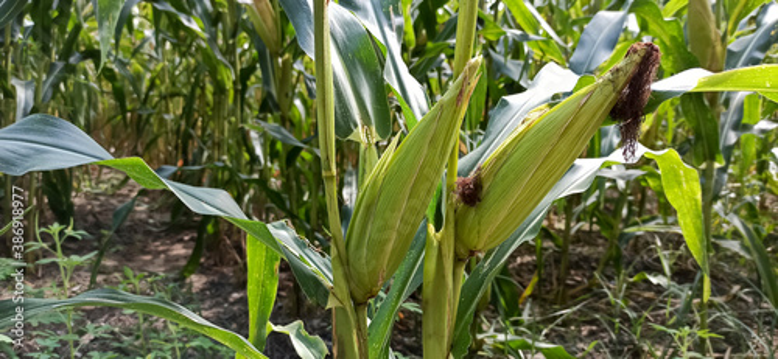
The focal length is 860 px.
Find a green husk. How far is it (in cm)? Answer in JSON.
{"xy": [402, 191], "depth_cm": 74.5}
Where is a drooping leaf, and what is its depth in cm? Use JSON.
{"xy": [685, 202], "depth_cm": 97.6}
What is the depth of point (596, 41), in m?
1.224
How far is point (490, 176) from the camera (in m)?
0.769
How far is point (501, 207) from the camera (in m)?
0.764
